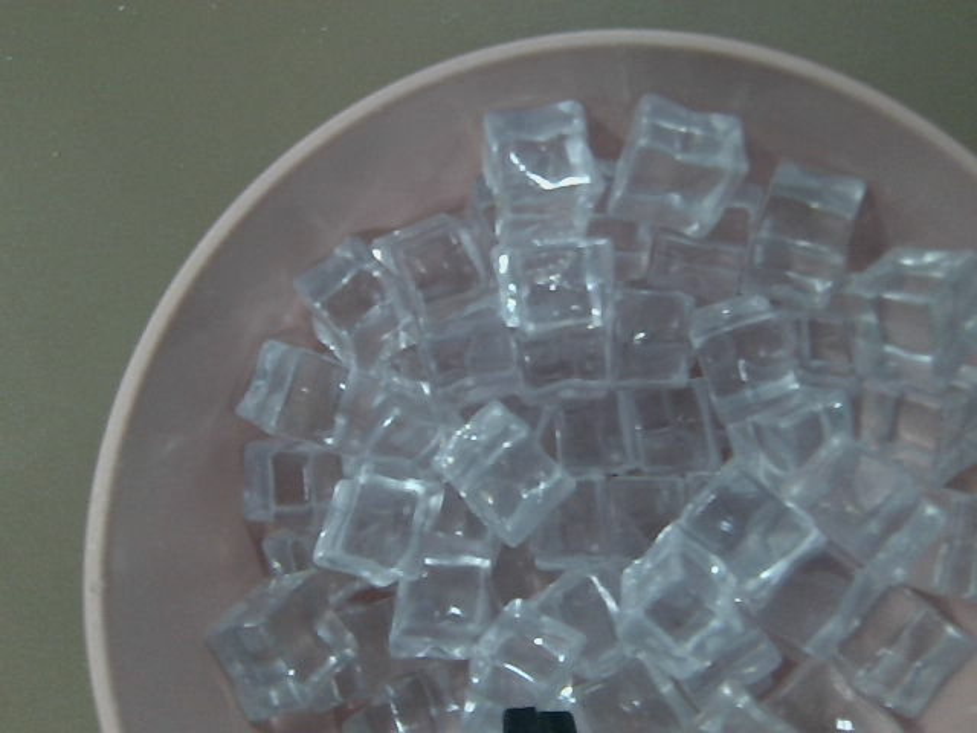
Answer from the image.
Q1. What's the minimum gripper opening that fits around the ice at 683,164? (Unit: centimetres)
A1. 2.7

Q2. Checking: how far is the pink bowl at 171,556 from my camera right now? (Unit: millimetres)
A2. 143

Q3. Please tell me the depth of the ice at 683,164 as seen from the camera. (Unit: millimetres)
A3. 158

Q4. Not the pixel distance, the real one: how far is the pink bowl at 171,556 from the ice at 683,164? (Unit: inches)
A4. 5.4

